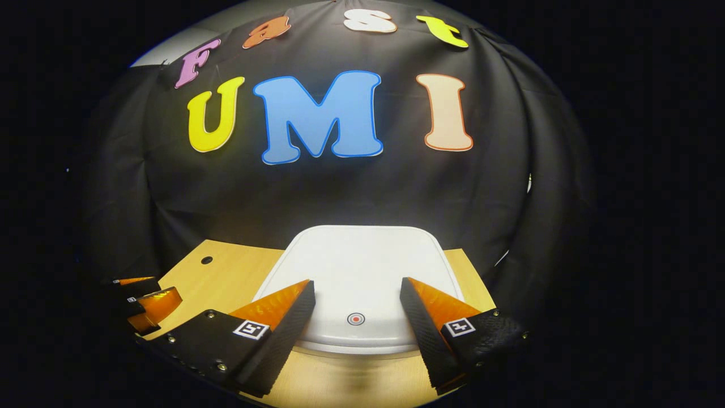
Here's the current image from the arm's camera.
Say the depth of point (x=474, y=306). In millimetres, please. -> 379 millimeters
Say the depth of point (x=284, y=174). In millimetres, please. -> 478 millimeters
Say the depth of point (x=417, y=225). In millimetres, please. -> 581 millimeters
Say the depth of point (x=448, y=131). In millimetres, please. -> 455 millimeters
Say the depth of point (x=342, y=174). In millimetres, please. -> 490 millimeters
